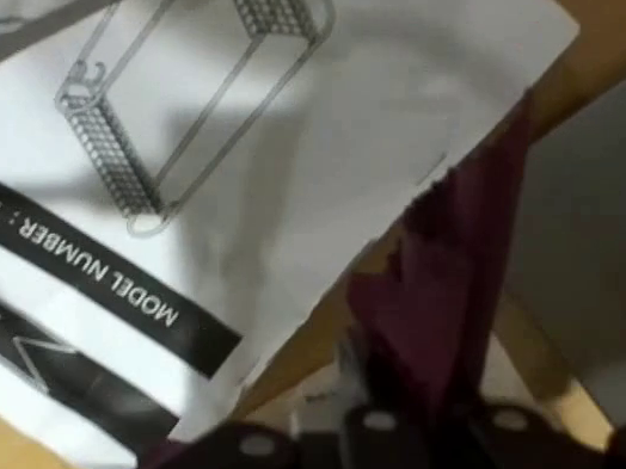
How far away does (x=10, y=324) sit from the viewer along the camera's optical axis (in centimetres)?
28.1

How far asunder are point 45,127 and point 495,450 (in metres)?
0.18

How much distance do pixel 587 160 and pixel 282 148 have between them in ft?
0.32

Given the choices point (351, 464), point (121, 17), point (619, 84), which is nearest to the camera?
point (351, 464)

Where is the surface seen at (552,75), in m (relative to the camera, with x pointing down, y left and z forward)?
(-0.048, -0.072, 0.277)

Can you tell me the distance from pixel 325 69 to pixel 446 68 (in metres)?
0.04

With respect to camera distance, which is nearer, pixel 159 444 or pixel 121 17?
pixel 121 17

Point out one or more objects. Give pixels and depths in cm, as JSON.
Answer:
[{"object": "purple cloth", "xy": [440, 306], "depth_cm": 14.7}]

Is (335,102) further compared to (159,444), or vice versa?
(159,444)

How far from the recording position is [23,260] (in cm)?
27.3

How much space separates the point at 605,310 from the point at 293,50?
15.0cm

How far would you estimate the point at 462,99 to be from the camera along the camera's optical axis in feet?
0.88

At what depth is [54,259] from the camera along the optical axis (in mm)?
275

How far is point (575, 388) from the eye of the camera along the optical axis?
336 millimetres

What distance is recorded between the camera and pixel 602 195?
29.7cm

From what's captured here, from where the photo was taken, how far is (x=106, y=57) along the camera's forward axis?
250 mm

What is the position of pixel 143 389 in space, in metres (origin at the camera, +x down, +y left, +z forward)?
(0.054, 0.059, 0.296)

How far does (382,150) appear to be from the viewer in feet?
0.90
